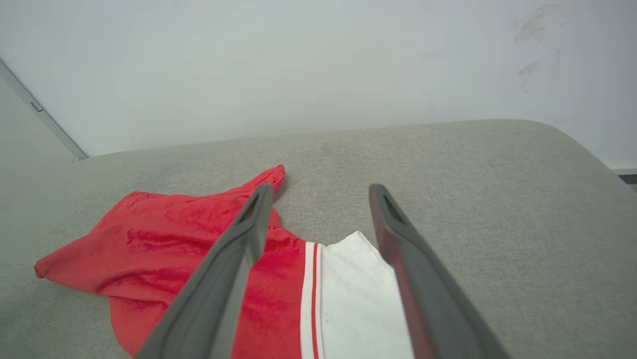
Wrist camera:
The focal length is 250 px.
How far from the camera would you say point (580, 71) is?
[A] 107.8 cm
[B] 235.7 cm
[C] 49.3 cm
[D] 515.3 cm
C
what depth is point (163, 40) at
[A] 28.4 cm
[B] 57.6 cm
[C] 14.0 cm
B
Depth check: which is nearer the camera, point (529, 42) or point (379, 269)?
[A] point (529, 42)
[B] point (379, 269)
B
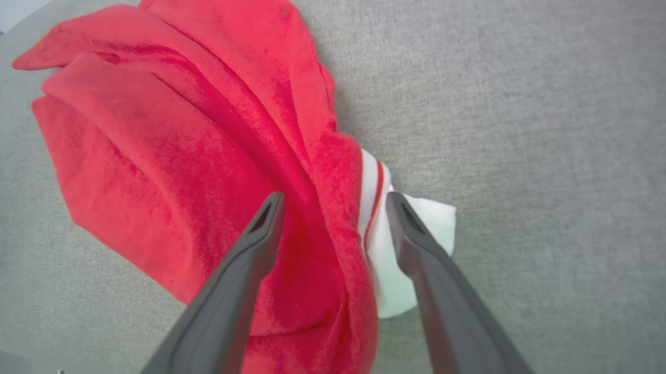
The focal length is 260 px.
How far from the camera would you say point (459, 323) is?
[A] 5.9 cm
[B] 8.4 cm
A
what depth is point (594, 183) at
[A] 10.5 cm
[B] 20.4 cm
A
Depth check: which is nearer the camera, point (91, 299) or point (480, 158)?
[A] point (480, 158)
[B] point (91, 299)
A
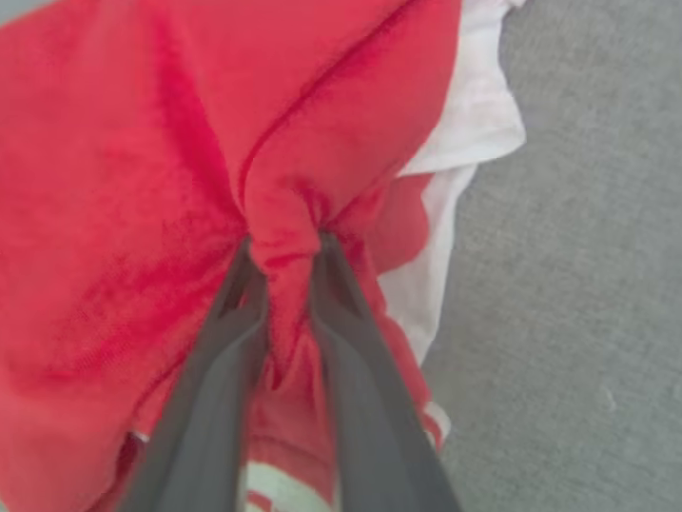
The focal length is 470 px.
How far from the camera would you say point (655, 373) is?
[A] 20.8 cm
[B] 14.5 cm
B
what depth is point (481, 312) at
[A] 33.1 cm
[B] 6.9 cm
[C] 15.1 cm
C
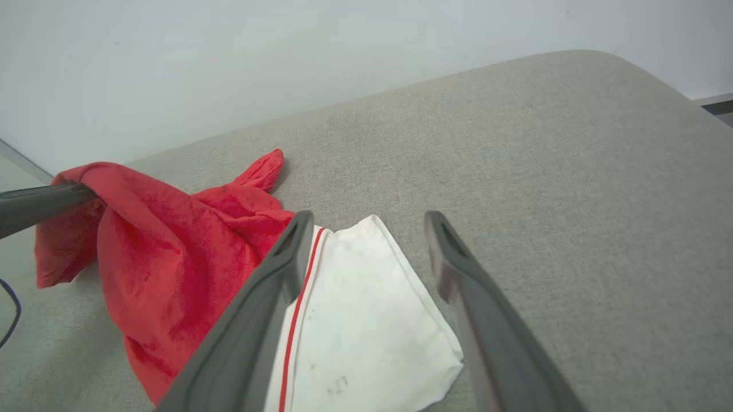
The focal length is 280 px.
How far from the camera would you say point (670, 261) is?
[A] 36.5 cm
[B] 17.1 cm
B
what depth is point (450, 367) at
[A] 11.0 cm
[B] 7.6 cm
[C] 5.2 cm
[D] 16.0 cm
D
